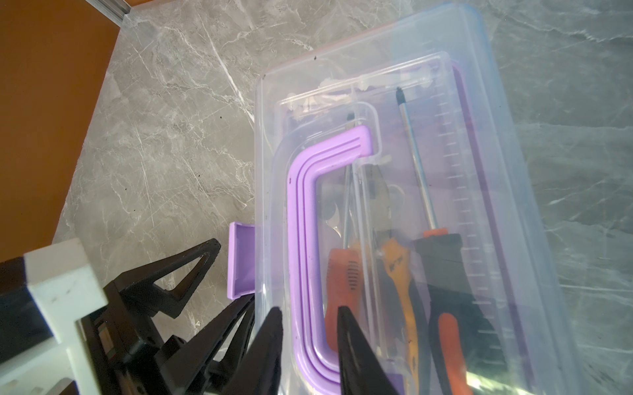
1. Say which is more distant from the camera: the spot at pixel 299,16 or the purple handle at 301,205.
The spot at pixel 299,16
